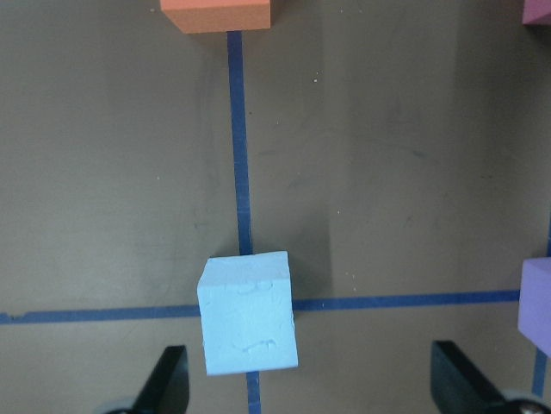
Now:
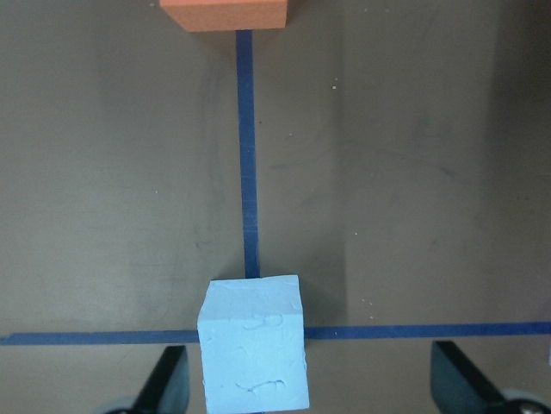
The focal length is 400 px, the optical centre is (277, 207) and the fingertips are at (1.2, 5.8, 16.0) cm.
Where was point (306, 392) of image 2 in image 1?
[295, 351]
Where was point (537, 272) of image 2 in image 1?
[503, 244]
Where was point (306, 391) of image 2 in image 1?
[294, 349]
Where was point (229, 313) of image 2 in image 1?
[225, 280]
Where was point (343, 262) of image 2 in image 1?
[327, 239]
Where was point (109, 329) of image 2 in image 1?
[116, 305]
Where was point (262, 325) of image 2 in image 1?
[254, 290]
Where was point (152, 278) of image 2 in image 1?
[155, 257]
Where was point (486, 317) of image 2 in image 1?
[459, 287]
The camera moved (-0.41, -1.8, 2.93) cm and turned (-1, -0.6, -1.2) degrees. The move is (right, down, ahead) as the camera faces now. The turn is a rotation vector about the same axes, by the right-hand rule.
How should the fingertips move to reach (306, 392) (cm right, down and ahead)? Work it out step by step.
Same point in image 1: (295, 351)
Lens distortion: small
With the camera's turn undone = (295, 351) rotated by (1, 0.6, 1.2) degrees = (296, 344)
Disparity in y = 344 - 392 = -48 px
Pixels from centre = 344 - 207 = 137 px
Depth = (focal length * move down - pixels from centre * move ahead) / disparity = (400 * (-1.8) - 137 * 2.93) / (-48) = (-720 - 401.41) / (-48) = -1121.41 / (-48) = 23.4 cm
Right of the camera = (x - centre x) * depth / focal length = (306 - 277) * 23.4 / 400 = 1.7 cm
Down from the camera = (y - centre y) * depth / focal length = (392 - 207) * 23.4 / 400 = 10.8 cm
From the fingertips = (right, down, depth) - fingertips = (1.7, 10.8, 23.4) - (1.2, 5.8, 16.0) = (0.5, 5.0, 7.4) cm
Between the fingers? no
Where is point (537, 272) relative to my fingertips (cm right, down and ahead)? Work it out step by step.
Same point in image 1: (503, 244)
Lens distortion: small
With the camera's turn undone = (503, 244) rotated by (1, 0.6, 1.2) degrees = (507, 242)
Disparity in x = 507 - 537 = -30 px
Pixels from centre = 507 - 277 = 230 px
Depth = (focal length * move right - pixels from centre * move ahead) / disparity = (400 * (-0.41) - 230 * 2.93) / (-30) = (-164 - 673.9) / (-30) = -837.9 / (-30) = 27.9 cm
Right of the camera = (x - centre x) * depth / focal length = (537 - 277) * 27.9 / 400 = 18.1 cm
Down from the camera = (y - centre y) * depth / focal length = (272 - 207) * 27.9 / 400 = 4.5 cm
From the fingertips = (right, down, depth) - fingertips = (18.1, 4.5, 27.9) - (1.2, 5.8, 16.0) = (16.9, -1.3, 11.9) cm
Between the fingers? no
